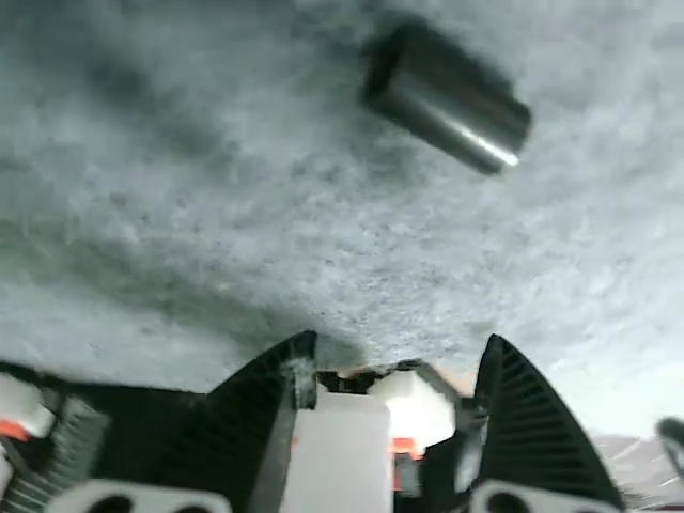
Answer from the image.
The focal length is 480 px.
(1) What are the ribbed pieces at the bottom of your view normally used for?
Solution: Gripping and picking up objects
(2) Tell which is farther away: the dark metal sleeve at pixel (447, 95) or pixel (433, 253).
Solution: Pixel (433, 253).
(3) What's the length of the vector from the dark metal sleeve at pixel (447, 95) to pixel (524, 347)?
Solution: 13 centimeters.
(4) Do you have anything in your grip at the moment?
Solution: I don't appear to be gripping anything; my fingers are apart, though some whitish parts are visible between them.
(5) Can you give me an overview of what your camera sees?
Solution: I see a mottled, pale grey surface with a shiny, dark cylindrical object lying on it towards the upper right. Two black ribbed gripper fingers point up from the bottom, with white and orange parts visible between them. The image is somewhat blurry, and the right side is brighter than the left.
